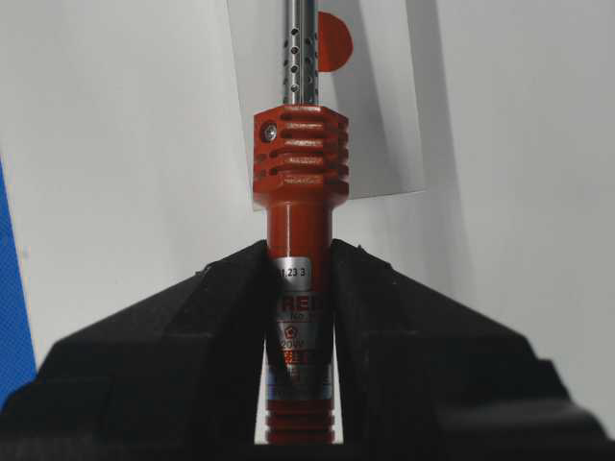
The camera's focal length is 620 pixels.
Find the real distance, not the image one, between the spot at pixel (225, 214) and the soldering iron at (299, 163). No need to be exact. Answer in a sentence.
Answer:
The distance is about 7 cm.
Find the real distance, not the image one, between the spot at pixel (28, 360) and the spot at pixel (406, 160). No need to be exact. Answer in a sentence.
Answer:
The distance is about 15 cm.
Find the real distance, not the image one, between the spot at pixel (485, 382) and the spot at pixel (201, 323). No need to be exact. Answer in a sentence.
Answer:
The distance is about 4 cm.
Find the real distance, not the image one, between the spot at pixel (20, 144) and the spot at pixel (216, 202). No need to be exact. Answer in a sentence.
Answer:
The distance is about 7 cm.
